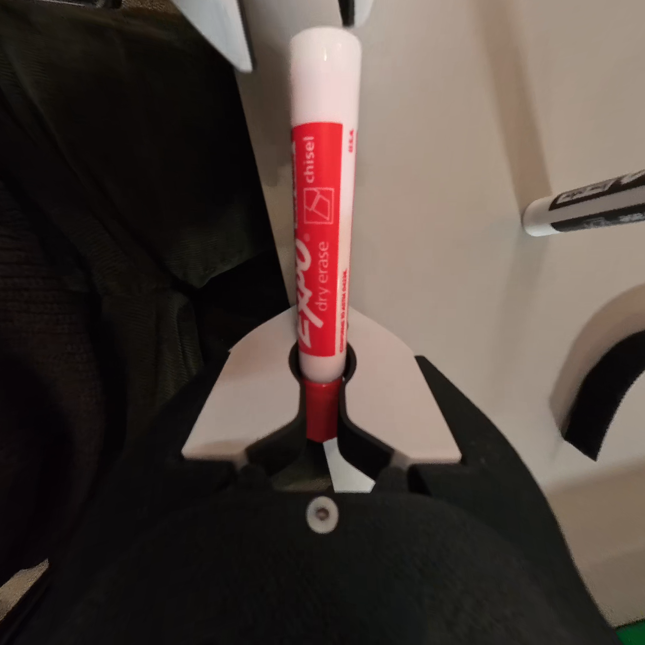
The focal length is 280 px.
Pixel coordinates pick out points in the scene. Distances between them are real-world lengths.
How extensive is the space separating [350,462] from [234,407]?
0.036 metres

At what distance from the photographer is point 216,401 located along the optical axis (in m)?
0.077

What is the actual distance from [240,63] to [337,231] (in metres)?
0.051

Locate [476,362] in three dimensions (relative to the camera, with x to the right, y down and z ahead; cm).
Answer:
(9.0, 2.3, 16.0)

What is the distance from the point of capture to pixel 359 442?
7.0 cm

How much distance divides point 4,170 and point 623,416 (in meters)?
0.408

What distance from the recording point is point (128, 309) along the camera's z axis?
0.205 m

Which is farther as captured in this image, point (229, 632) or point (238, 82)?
point (238, 82)

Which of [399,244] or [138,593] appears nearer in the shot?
[138,593]

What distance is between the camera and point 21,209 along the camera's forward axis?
0.171 metres

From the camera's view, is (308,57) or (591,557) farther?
(591,557)

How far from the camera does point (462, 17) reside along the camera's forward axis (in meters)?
0.126

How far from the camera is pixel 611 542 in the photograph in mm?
188

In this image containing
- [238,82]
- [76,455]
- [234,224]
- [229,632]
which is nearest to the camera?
[229,632]

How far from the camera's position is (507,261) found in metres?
0.149

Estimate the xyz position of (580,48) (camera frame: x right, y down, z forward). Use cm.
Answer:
(12.1, -12.8, 12.9)

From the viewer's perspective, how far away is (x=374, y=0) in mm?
125

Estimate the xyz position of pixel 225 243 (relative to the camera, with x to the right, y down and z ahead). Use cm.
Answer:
(-9.1, -7.5, 26.1)

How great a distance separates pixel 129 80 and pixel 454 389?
0.911ft

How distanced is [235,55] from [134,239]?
0.616 feet

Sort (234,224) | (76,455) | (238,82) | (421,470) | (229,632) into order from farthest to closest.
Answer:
(234,224) > (76,455) > (238,82) > (421,470) > (229,632)

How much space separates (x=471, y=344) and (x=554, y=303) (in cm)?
5.0

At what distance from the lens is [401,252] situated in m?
0.147
